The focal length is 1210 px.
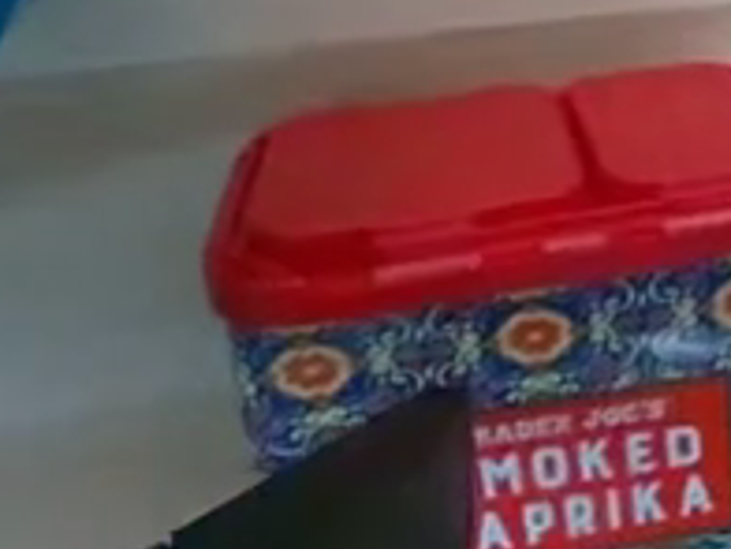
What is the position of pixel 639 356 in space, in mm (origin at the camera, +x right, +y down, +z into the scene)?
(28, 9, 125)

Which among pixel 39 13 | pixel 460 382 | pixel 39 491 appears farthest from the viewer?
pixel 39 491

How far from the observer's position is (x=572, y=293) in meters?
0.120

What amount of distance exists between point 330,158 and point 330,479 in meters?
0.056

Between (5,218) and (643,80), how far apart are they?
8.0 centimetres

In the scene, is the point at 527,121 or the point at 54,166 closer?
the point at 527,121

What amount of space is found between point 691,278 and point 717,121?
2.1cm

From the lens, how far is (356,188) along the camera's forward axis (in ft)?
0.423

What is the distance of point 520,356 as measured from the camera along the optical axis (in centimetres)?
12.5

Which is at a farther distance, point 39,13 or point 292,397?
point 39,13

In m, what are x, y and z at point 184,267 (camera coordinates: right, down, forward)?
(-0.022, -0.001, 0.168)

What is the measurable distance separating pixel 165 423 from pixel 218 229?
56mm

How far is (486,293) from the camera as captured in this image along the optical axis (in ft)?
0.393

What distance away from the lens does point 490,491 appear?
0.437ft

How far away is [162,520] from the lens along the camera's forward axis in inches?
7.30

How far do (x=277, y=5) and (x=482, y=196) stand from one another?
0.149 feet

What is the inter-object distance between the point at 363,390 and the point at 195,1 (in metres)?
0.055

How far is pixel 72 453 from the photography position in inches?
7.10

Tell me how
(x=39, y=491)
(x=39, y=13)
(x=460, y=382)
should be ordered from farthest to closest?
(x=39, y=491)
(x=39, y=13)
(x=460, y=382)

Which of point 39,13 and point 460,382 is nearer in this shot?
point 460,382

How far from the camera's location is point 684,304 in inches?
4.78

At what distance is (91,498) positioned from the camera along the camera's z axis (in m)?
0.183

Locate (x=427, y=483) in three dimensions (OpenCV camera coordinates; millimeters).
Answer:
(5, 15, 93)
